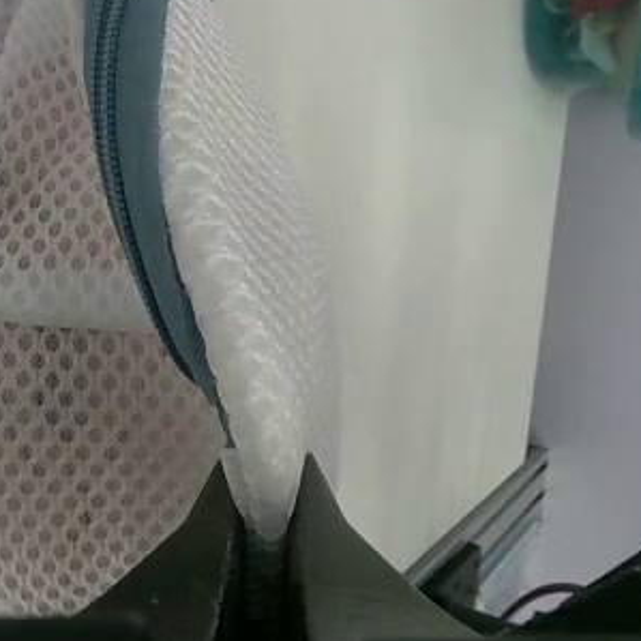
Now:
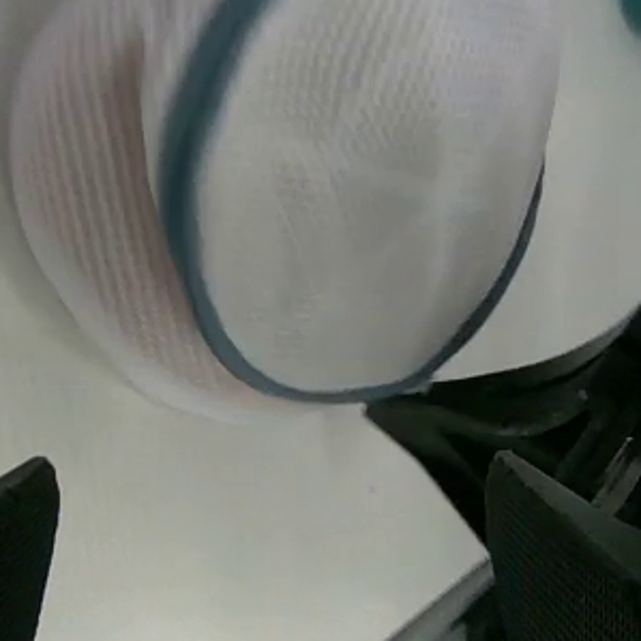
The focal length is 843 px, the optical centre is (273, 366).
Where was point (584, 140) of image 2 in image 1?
[484, 176]
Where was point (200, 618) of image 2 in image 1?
out of view
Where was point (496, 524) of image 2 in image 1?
on the gripper
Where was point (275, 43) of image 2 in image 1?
moved
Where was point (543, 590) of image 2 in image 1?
on the gripper
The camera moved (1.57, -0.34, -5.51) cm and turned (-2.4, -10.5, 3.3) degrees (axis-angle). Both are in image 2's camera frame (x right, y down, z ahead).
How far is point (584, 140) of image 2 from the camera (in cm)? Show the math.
Same point in image 1: (484, 176)
Lens distortion: small
Without the rotation = (484, 176) rotated by (2.4, 10.5, -3.3) degrees = (648, 107)
Disparity in x = 648 - 584 = 64 px
Pixels from centre = 648 - 273 = 375 px
Depth = (focal length · move right - pixels from centre · move ahead) / disparity = (843 · 1.57 - 375 · (-5.51)) / 64 = (1323.51 - (-2066.25)) / 64 = 3389.76 / 64 = 53.0 cm
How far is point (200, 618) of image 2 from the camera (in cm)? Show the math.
Same point in image 1: out of view, so can't triangulate
Depth ≈ 33.3 cm
